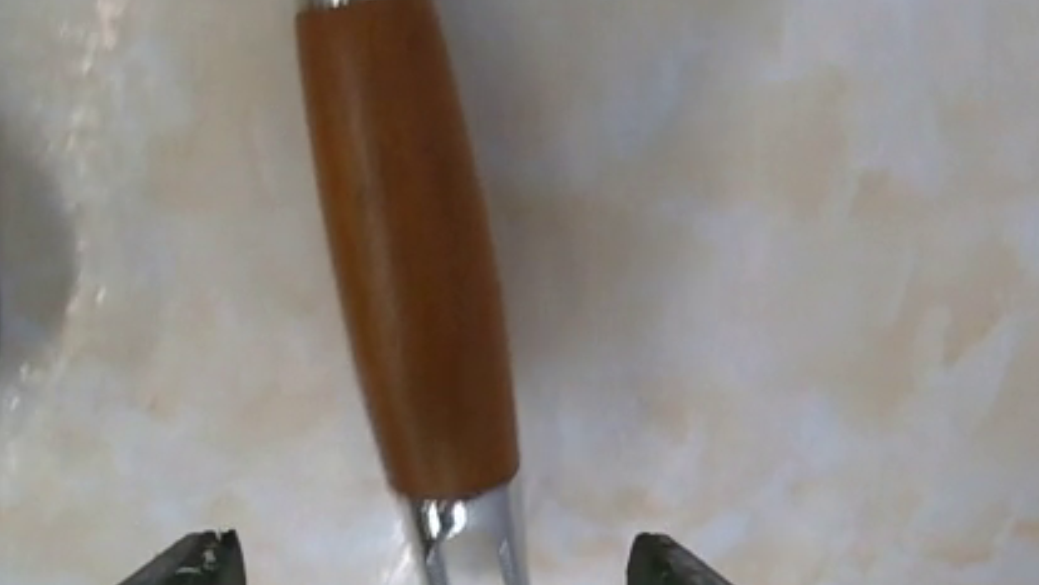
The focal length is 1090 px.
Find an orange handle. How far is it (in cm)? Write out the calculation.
Location: (407, 232)
Opposite edges: (358, 1), (464, 495)
Span in the image = √((464 − 358)² + (495 − 1)²) = 505 px
Real span ≈ 7.6 cm
Depth = focal length × real span ÷ span in the image = 1090 × 7.6 ÷ 505 = 16.4 cm
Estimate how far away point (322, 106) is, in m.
0.160
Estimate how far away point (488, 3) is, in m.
0.172
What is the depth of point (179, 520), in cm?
20.6
